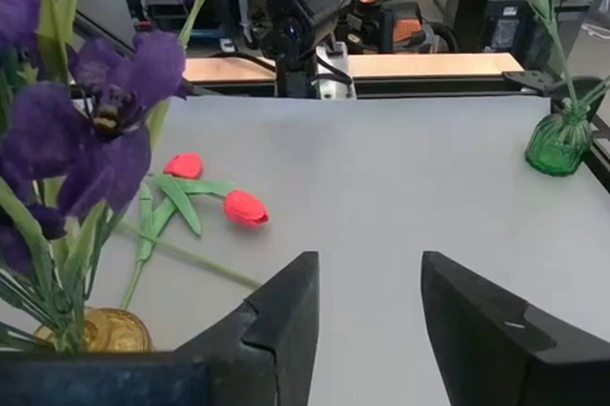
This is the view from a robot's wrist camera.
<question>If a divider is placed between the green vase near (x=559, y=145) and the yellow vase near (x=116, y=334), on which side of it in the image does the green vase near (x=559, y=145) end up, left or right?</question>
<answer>Right</answer>
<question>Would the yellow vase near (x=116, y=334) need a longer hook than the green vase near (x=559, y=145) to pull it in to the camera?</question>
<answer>No</answer>
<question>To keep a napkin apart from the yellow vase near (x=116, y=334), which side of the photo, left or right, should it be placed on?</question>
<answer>Right</answer>
